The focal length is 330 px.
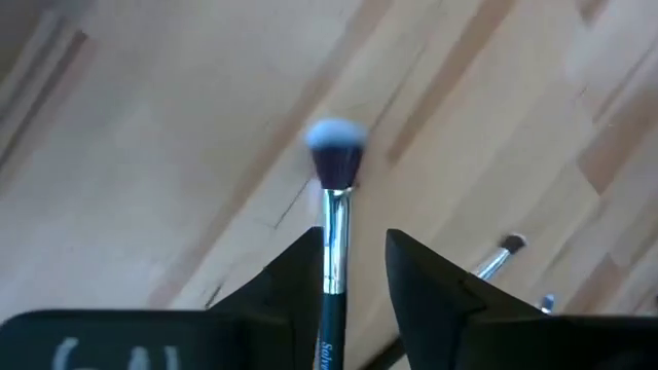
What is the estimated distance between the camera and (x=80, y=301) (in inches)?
4.25

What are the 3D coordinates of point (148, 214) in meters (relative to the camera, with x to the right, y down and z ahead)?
(-0.060, 0.008, 0.108)

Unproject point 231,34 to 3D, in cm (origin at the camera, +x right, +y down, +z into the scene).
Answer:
(-3.1, -4.8, 10.3)

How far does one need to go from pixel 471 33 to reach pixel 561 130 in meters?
0.079

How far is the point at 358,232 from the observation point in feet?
0.463

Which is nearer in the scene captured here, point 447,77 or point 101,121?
point 101,121

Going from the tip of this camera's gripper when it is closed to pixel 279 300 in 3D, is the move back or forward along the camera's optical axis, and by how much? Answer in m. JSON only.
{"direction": "back", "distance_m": 0.050}

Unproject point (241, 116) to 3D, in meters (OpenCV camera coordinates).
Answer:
(-0.030, -0.024, 0.110)

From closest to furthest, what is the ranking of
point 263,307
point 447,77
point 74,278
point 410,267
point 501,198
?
1. point 263,307
2. point 410,267
3. point 74,278
4. point 447,77
5. point 501,198

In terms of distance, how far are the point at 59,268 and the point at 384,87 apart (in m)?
0.125

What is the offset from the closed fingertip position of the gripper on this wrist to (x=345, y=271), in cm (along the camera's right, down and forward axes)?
(-0.4, 1.6, 2.9)

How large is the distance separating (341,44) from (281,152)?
0.142 feet

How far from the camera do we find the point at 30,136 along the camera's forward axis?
91 millimetres

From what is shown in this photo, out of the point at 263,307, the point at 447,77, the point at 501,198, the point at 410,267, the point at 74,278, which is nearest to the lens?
the point at 263,307

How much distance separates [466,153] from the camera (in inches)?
5.94

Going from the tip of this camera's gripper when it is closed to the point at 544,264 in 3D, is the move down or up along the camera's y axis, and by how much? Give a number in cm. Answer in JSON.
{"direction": "down", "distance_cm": 2.7}

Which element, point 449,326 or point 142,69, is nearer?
point 449,326

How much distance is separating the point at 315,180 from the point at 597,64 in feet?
0.520

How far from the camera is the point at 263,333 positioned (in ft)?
0.122

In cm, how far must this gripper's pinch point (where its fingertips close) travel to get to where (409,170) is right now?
4.8

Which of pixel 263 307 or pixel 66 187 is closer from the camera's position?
pixel 263 307

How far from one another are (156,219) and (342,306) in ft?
0.262

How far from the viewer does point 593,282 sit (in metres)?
0.226

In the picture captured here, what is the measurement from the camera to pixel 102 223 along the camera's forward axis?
10.4cm

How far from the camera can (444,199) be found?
15.4cm

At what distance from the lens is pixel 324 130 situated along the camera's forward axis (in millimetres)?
120

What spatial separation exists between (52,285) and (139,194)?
0.127 feet
